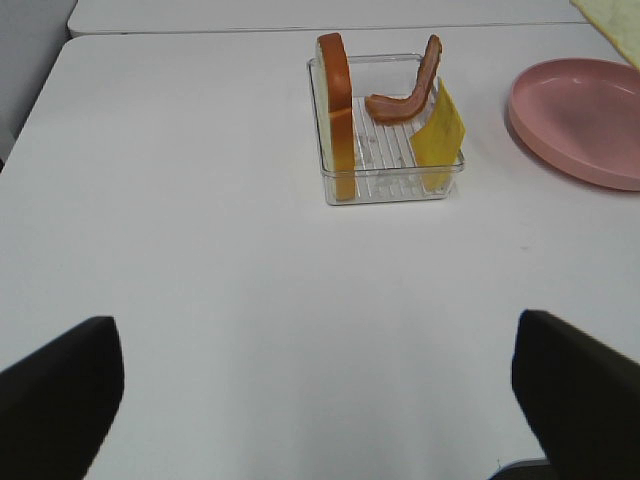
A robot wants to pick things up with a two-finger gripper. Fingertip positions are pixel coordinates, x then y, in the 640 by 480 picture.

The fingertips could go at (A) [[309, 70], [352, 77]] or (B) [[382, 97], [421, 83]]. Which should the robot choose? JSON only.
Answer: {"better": "A", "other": "misses"}

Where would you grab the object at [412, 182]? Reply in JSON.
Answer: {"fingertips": [[320, 111], [358, 103]]}

